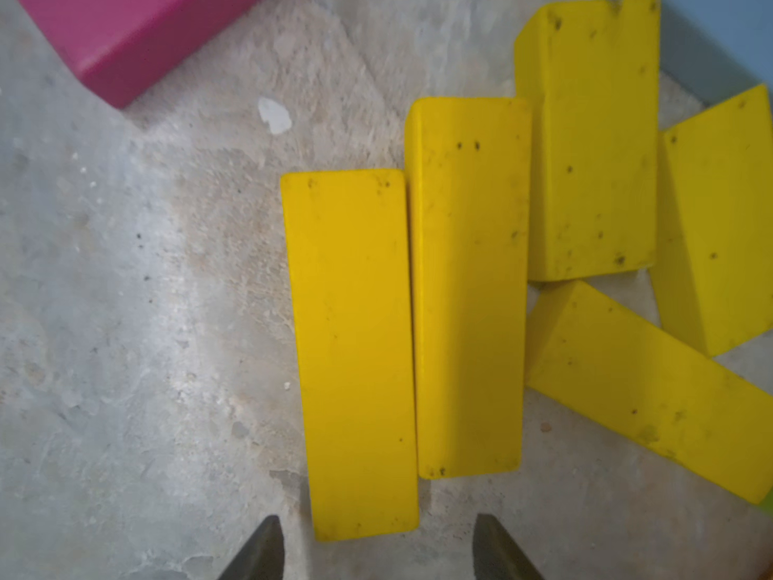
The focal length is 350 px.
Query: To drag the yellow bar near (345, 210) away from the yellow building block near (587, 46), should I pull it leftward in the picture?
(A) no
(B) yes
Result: B
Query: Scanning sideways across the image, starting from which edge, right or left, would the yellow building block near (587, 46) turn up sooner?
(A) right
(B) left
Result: A
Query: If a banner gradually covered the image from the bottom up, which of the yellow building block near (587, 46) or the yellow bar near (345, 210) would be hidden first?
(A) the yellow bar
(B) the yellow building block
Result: A
